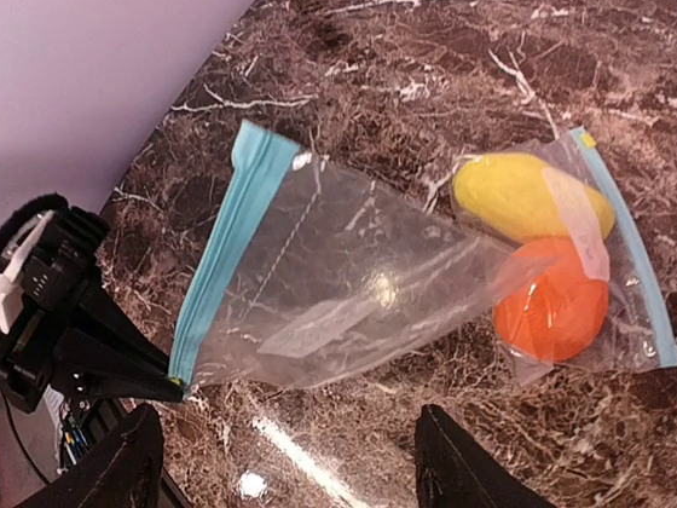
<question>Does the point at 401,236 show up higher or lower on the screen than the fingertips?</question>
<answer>The point at 401,236 is higher in the frame.</answer>
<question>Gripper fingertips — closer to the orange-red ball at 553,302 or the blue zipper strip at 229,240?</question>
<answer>The blue zipper strip is the closer one.</answer>
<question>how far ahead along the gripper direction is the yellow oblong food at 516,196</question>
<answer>I'd say 163 mm.</answer>
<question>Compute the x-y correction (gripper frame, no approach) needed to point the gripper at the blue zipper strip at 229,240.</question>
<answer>Go 20 mm left and 22 mm up.</answer>
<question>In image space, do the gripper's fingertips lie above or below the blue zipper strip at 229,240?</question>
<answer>The gripper's fingertips appear below the blue zipper strip at 229,240 in the picture.</answer>
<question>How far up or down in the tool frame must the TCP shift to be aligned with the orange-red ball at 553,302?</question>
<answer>The gripper should go 35 mm down.</answer>
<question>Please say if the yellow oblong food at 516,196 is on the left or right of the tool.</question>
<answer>Hmm, right.</answer>
